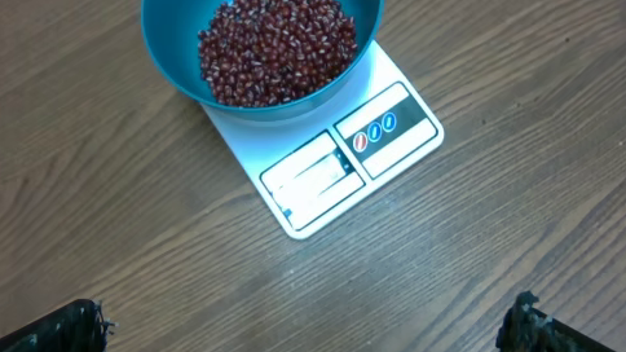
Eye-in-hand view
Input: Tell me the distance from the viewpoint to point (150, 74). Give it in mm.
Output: That's 396 mm.
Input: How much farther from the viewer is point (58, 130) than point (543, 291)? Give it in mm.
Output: That's about 68 mm.
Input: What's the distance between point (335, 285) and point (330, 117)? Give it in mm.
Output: Looks like 136 mm.
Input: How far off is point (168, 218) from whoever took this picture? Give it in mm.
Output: About 360 mm from the camera.
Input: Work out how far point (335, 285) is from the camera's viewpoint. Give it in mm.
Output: The camera is 336 mm from point (335, 285).
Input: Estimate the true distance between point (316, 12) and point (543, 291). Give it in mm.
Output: About 282 mm apart.
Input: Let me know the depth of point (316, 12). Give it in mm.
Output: 339 mm.
